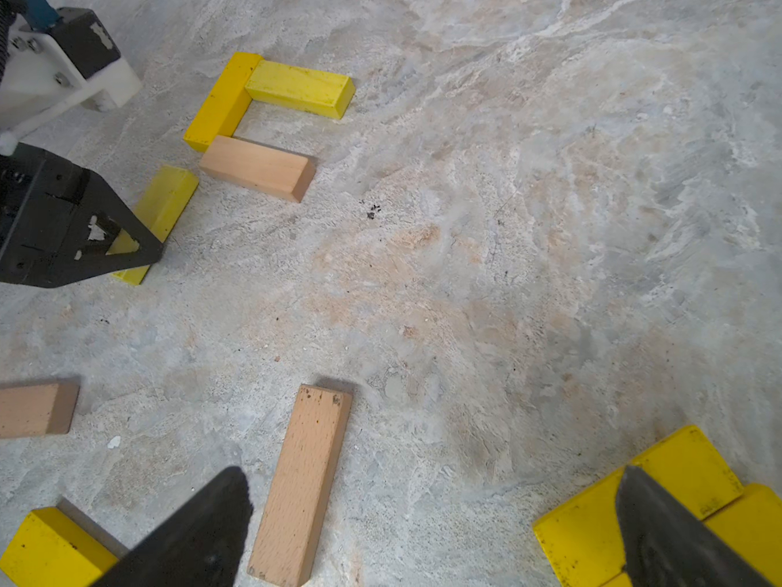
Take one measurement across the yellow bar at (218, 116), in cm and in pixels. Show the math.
Real span: about 9.4 cm
Edges: (198, 151), (256, 54)
Span in the image = sqrt((256 - 198)^2 + (151 - 54)^2) = 113 px
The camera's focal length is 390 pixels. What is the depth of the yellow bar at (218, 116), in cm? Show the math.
Depth = focal length * real span / span in the image = 390 * 9.4 / 113 = 32.4 cm
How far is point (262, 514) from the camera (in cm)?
20.9
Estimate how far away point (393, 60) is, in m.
0.323
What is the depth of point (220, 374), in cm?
25.4
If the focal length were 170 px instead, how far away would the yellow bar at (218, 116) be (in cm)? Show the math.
Depth = focal length * real span / span in the image = 170 * 9.4 / 113 = 14.1 cm
